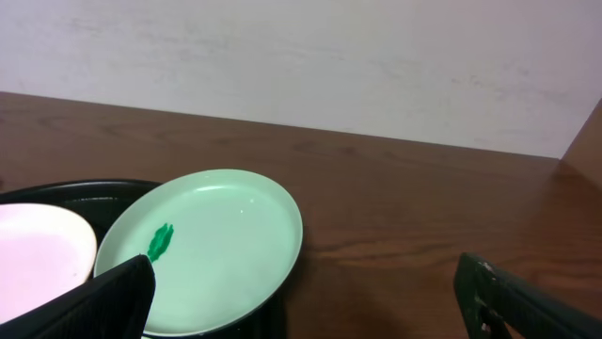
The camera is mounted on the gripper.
[request] At what distance from the camera does pixel [152, 235] appear? Use mm. Tell me briefly.
[reply] 297 millimeters from the camera.
[request] distance camera pixel [511, 278]
Use mm. Tell me briefly.
[reply] 74 millimeters, roughly.
[request] Estimate depth: the round tray at [113, 194]. Use mm. Tell me briefly.
[reply] 357 millimeters, roughly.
[request] Which one's nearer, pixel [561, 205] or the mint plate at [216, 245]? Tell me briefly.
[reply] It looks like the mint plate at [216, 245] is nearer.
